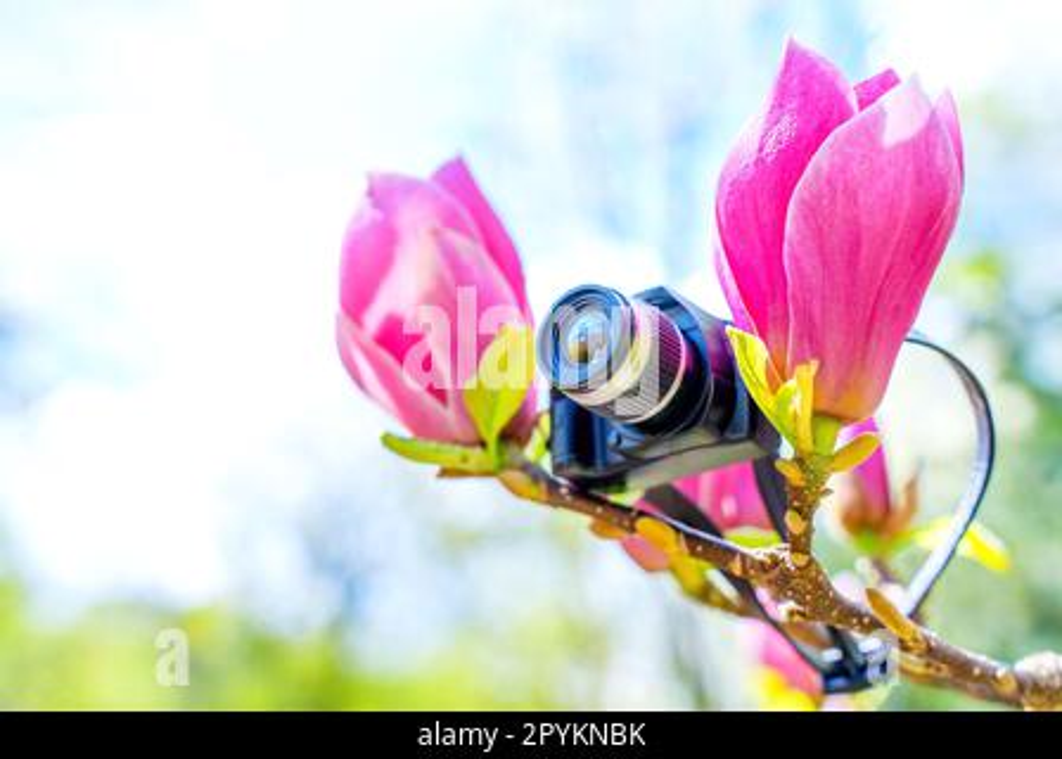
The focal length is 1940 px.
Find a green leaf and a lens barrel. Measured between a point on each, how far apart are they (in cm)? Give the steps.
Green leaf: at (501, 383), depth ≈ 41.9 cm
Lens barrel: at (612, 354), depth ≈ 38.1 cm
Offset in the image plane ≈ 2.3 cm
Depth offset = 41.9 - 38.1 = 3.8 cm
Straight-line distance = sqrt(offset in the image plane^2 + depth offset^2) = sqrt(2.3^2 + 3.8^2) = 4.4 cm
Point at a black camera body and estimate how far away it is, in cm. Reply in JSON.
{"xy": [674, 418], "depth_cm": 40.5}
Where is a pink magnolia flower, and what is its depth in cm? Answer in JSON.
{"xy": [835, 221], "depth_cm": 38.1}
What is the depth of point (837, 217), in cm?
38.1
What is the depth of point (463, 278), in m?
0.420
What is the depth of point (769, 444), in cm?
41.6
